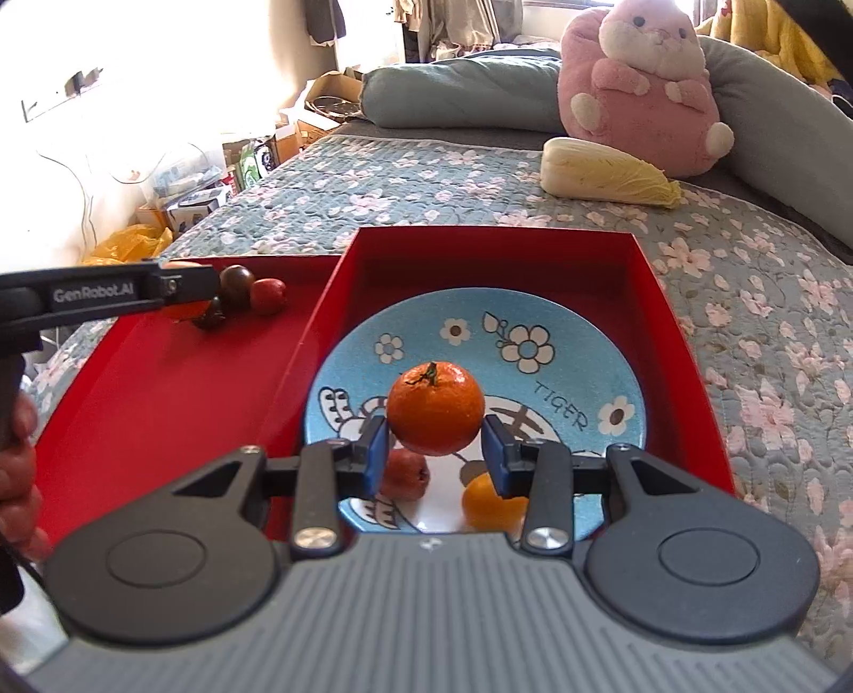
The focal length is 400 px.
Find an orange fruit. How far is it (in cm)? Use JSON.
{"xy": [436, 405], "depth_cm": 12.7}
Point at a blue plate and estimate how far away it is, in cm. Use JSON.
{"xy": [549, 373], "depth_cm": 26.4}
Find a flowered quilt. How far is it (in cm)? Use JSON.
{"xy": [762, 301], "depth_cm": 31.1}
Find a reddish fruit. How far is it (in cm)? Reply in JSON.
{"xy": [267, 294], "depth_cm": 32.5}
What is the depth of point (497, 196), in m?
0.49
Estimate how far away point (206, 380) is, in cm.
27.9
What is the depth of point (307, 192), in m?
0.54
